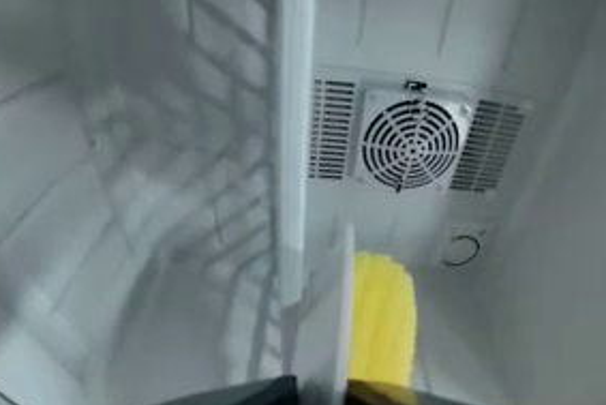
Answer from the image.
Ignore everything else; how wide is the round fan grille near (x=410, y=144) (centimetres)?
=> Approximately 8.0 centimetres.
